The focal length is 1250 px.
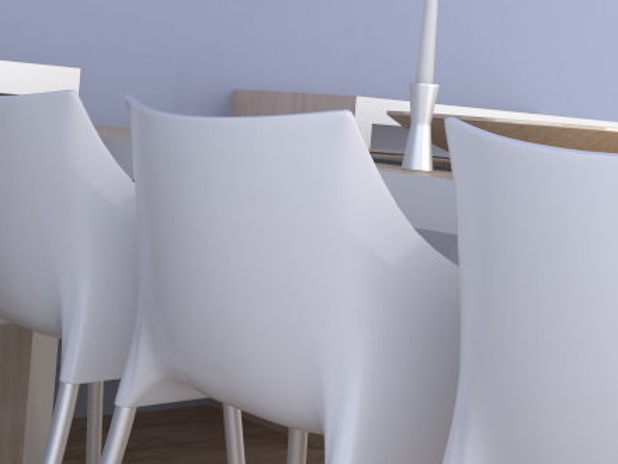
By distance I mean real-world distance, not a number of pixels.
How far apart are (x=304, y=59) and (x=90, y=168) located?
66.5 inches

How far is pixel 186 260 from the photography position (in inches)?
60.0

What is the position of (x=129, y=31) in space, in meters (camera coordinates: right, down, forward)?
(-0.44, -0.49, 3.03)

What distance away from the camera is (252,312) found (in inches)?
57.7

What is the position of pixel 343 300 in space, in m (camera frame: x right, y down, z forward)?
(0.04, 0.07, 1.41)

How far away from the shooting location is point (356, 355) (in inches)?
55.7

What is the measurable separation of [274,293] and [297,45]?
2051mm

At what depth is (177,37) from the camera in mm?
3133

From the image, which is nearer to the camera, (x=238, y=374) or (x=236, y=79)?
(x=238, y=374)

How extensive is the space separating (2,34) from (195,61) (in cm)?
56

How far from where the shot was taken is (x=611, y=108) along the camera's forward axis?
4.41 metres

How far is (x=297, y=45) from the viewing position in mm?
3407

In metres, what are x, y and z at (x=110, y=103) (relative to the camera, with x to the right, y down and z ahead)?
(-0.49, -0.31, 3.02)

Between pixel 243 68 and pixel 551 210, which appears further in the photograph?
pixel 243 68

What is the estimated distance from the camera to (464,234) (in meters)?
1.24

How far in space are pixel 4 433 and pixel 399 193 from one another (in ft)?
4.03

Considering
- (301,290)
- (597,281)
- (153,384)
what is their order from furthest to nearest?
(153,384)
(301,290)
(597,281)

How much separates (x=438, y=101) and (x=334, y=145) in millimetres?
2495

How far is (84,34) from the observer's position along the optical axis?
295 centimetres

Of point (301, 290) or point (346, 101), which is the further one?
point (346, 101)

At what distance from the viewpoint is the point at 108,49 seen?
300 cm

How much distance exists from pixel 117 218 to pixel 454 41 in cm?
219

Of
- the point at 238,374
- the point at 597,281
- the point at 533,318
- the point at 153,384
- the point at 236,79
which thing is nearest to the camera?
the point at 597,281
